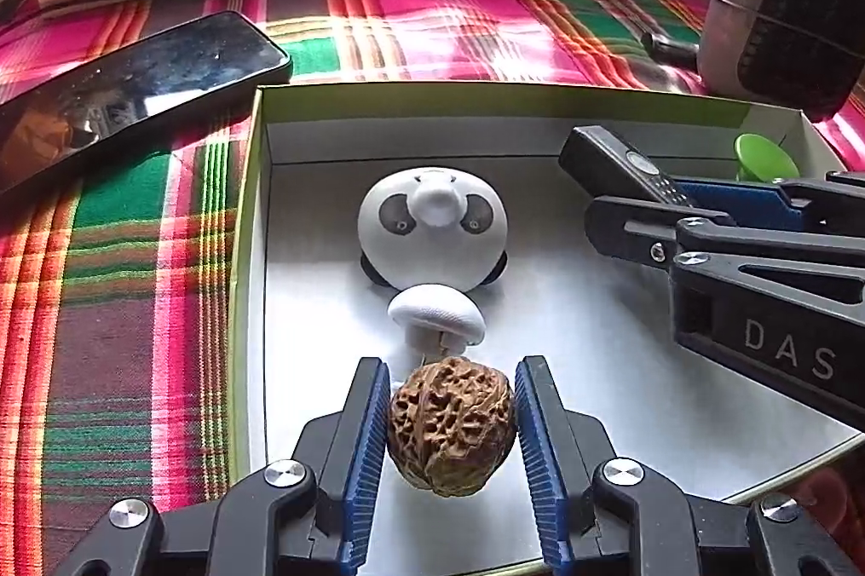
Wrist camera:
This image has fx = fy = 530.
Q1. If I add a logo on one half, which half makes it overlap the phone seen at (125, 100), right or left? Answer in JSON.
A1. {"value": "left"}

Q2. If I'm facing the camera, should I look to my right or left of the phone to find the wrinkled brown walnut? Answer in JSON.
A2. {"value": "left"}

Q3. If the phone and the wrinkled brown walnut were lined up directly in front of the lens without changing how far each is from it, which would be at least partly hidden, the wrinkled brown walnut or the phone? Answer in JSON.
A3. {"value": "the phone"}

